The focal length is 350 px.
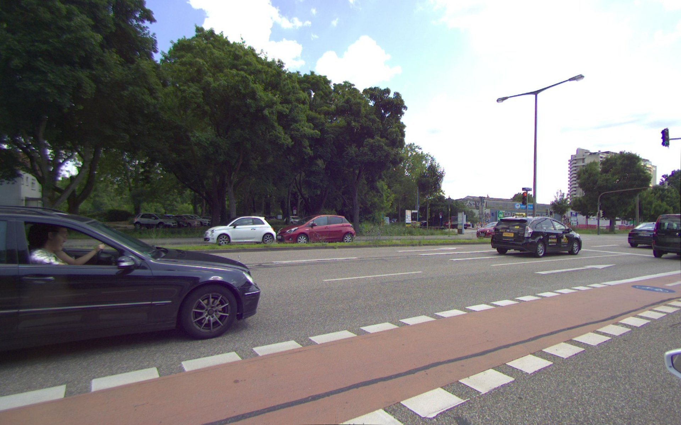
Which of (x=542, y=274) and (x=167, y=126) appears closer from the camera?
(x=542, y=274)

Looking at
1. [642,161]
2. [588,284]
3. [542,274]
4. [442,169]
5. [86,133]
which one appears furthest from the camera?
[642,161]

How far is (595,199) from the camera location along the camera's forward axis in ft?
156

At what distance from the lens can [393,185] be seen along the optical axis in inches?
2737

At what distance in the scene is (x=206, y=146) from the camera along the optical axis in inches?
803

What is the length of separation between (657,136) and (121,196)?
192 ft

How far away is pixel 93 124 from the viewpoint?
1906 centimetres

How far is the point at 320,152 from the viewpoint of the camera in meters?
26.4

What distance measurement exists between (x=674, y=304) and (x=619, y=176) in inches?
2472

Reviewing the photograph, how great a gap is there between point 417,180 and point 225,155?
18650 millimetres

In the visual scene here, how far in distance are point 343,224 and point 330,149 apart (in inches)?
439

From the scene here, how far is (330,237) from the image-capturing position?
16852 millimetres

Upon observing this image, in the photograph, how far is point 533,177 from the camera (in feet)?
77.8

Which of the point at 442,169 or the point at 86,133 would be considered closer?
the point at 86,133

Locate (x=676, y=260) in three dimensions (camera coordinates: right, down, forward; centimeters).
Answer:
(1214, 161, 1273)

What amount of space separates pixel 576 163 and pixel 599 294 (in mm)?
57783

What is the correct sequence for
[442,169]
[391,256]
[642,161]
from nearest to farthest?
[391,256] → [442,169] → [642,161]

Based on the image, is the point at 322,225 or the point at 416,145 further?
the point at 416,145

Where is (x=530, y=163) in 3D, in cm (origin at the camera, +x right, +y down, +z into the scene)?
(1280, -338, 2382)

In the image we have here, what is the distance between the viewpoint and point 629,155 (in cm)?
5066

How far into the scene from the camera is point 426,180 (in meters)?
32.7

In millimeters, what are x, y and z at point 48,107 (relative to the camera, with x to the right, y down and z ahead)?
(-14289, -5017, 16936)

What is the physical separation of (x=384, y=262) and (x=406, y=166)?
63036 millimetres
